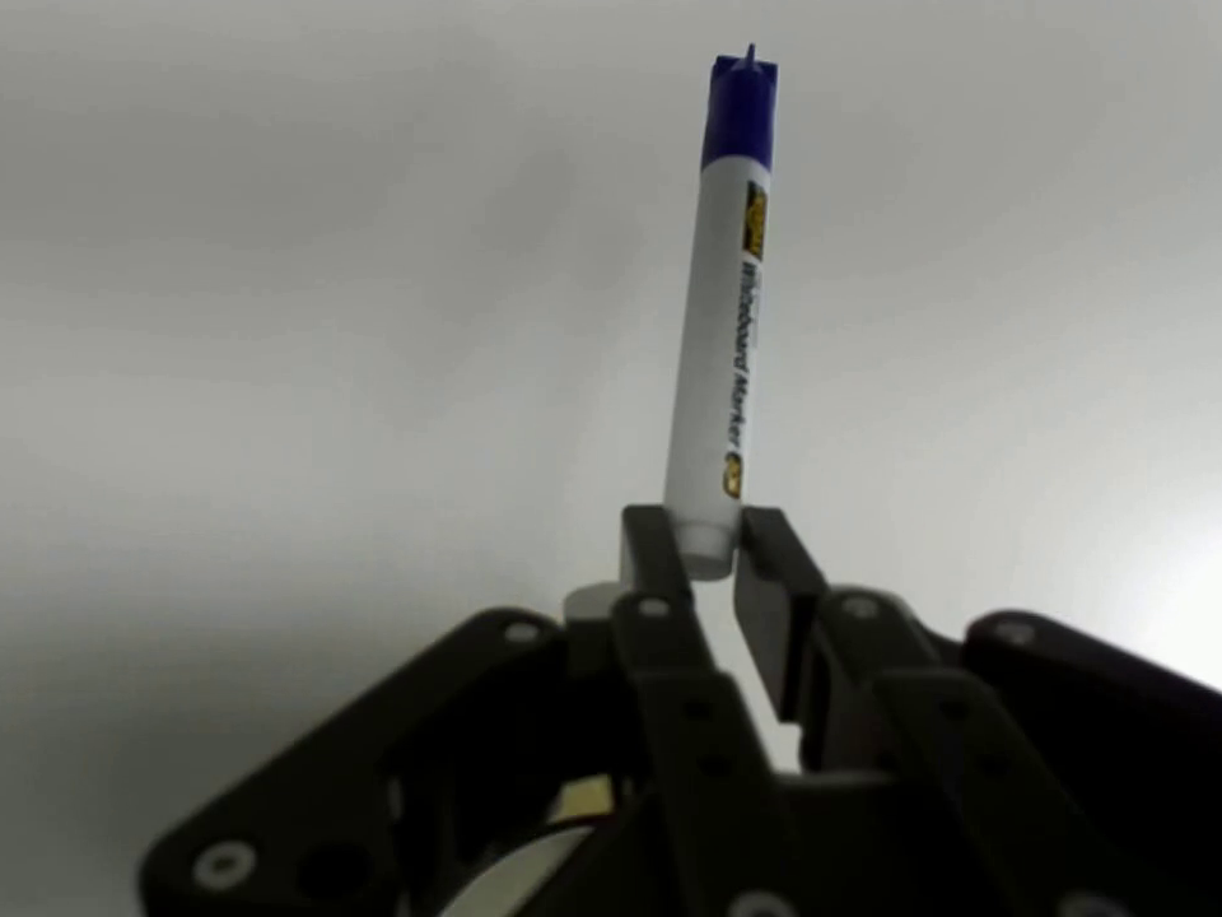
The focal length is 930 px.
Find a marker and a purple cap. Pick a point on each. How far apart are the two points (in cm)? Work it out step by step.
Marker: pixel (718, 344), depth ≈ 17.4 cm
Purple cap: pixel (738, 115), depth ≈ 19.3 cm
Offset across the image ≈ 5.0 cm
Depth offset = 19.3 - 17.4 = 1.9 cm
Distance = √(offset across the image² + depth offset²) = √(5.0² + 1.9²) = 5.3 cm
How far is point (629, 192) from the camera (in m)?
0.295
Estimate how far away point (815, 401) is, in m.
0.317
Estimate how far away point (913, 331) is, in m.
0.326
